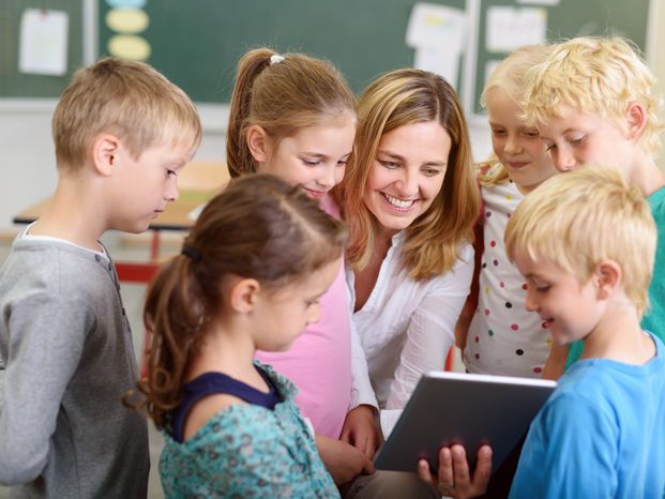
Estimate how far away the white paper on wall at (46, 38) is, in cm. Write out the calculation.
Opposite edges: (42, 9), (42, 75)
Real size ≈ 34.3 cm
Size in pixels = 75 - 9 = 66 px
Focal length ≈ 880 px
Distance from the camera = focal length · real size / size in pixels = 880 · 34.3 / 66 = 457.3 cm
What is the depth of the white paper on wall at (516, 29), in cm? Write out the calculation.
Opposite edges: (485, 29), (546, 29)
Real size ≈ 33.4 cm
Size in pixels = 546 - 485 = 61 px
Distance from the camera = focal length · real size / size in pixels = 880 · 33.4 / 61 = 481.8 cm
